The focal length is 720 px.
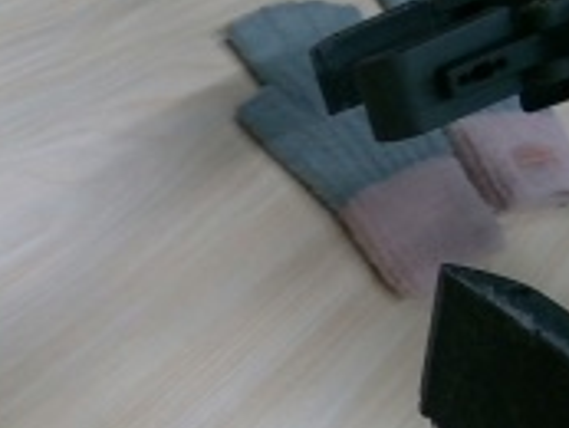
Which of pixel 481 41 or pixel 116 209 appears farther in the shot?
pixel 116 209

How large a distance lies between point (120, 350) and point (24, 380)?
3.6cm

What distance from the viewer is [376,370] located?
299mm

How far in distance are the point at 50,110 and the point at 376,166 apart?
0.485 ft

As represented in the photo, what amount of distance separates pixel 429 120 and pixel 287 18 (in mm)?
188

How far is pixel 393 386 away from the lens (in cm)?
30.0

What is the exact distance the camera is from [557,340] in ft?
0.275

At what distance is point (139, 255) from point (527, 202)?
0.689ft

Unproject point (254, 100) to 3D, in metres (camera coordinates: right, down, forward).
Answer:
(-0.015, -0.051, 0.331)

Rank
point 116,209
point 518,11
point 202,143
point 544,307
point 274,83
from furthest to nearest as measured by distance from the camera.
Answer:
point 274,83
point 202,143
point 116,209
point 518,11
point 544,307

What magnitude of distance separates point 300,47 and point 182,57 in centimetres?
6.4

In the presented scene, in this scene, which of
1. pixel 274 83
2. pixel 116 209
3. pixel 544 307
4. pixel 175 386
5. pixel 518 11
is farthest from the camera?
pixel 274 83

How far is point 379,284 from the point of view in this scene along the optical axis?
1.065 ft

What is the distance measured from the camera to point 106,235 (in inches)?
10.42

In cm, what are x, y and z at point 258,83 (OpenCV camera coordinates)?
(-1.4, -6.1, 34.9)

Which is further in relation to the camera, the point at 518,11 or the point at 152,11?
the point at 152,11

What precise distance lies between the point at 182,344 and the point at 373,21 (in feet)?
0.416

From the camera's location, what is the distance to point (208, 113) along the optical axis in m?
0.323

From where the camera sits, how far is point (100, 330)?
24.4 cm

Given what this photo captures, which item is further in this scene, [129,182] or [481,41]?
[129,182]

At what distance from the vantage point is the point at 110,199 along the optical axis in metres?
0.274

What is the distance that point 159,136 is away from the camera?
0.302 m

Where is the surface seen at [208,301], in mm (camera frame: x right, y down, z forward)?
(-30, 34, 274)
